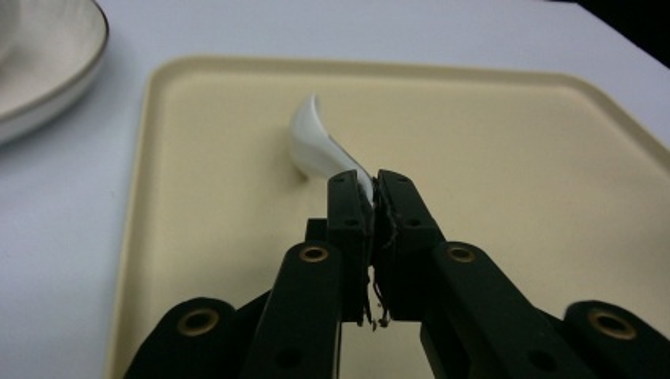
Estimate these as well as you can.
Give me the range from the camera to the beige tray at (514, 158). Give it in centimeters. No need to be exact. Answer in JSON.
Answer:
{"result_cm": 24}
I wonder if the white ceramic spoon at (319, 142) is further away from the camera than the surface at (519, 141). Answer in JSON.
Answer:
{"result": false}
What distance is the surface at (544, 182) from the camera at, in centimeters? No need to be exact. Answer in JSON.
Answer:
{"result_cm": 23}
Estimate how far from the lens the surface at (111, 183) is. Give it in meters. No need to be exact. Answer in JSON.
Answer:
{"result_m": 0.17}
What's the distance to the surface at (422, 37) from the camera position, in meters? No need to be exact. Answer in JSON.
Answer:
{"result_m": 0.34}
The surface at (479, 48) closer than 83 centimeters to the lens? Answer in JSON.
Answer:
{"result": true}
